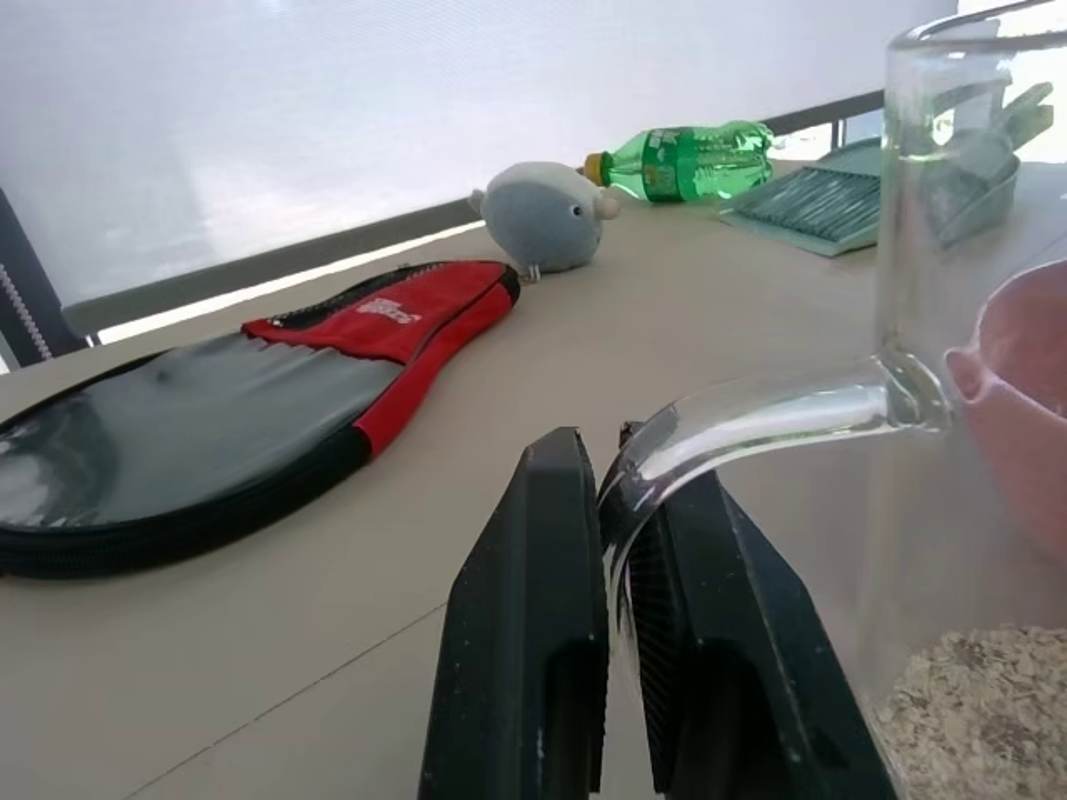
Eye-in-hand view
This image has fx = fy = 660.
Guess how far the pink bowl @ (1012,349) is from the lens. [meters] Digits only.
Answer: 0.176
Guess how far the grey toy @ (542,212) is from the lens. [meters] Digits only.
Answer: 0.419
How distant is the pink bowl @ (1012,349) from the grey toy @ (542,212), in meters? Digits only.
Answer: 0.293
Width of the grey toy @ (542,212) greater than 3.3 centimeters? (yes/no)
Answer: Yes.
